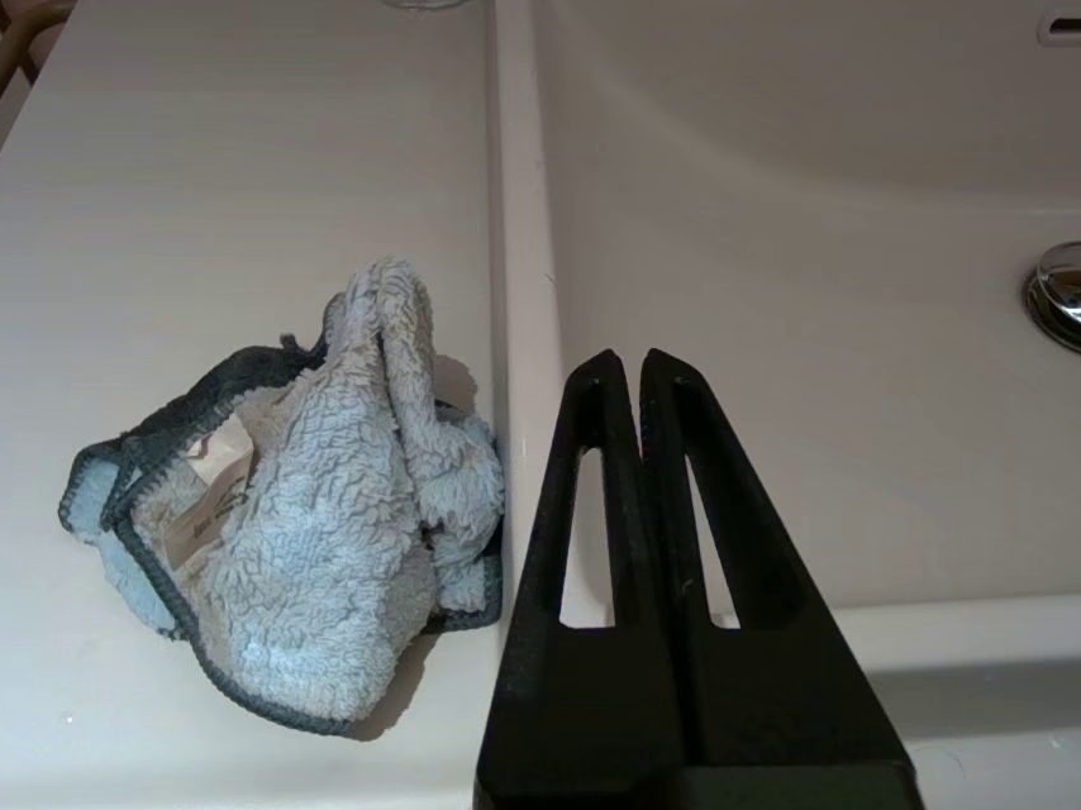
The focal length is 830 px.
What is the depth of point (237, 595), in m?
0.201
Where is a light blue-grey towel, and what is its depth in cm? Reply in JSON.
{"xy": [291, 524], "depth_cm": 19.8}
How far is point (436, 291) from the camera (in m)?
0.336
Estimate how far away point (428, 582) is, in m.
0.222
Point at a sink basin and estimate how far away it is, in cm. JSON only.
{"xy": [886, 366], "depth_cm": 36.5}
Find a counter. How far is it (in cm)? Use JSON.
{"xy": [167, 177], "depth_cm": 37.0}
